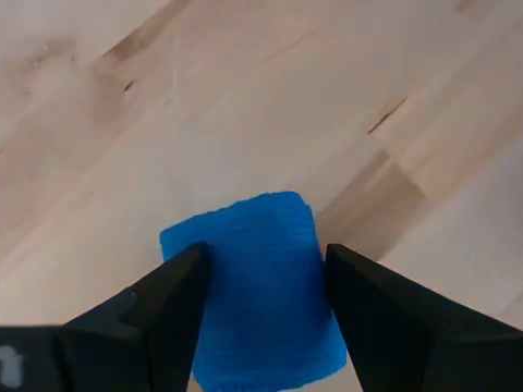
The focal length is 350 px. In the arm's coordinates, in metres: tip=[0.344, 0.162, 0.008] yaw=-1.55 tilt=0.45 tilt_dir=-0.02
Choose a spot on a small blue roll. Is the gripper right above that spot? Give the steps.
Small blue roll: pixel (255, 284)
Going straight down, the gripper lands at: (268, 260)
Offset right in the image ≈ -0.005 m
Offset up in the image ≈ -0.007 m
Image right, in the arm's axes = (cos(yaw), sin(yaw)) = (cos(-1.55), sin(-1.55)) = (0.021, -1.000)
Image up, in the arm's axes = (-sin(yaw), cos(yaw)) = (1.000, 0.021)
Move = offset right × image right + offset up × image up = -0.005 × (0.021, -1.000) + (-0.007) × (1.000, 0.021) = (-0.007, 0.005) m
Goal = tip + move = (0.344, 0.162) + (-0.007, 0.005) = (0.337, 0.167) m
Distance to move = √((-0.007)² + 0.005²) = 0.009 m
Lined up (within 0.02 m)? 0.009 < 0.02, so yes
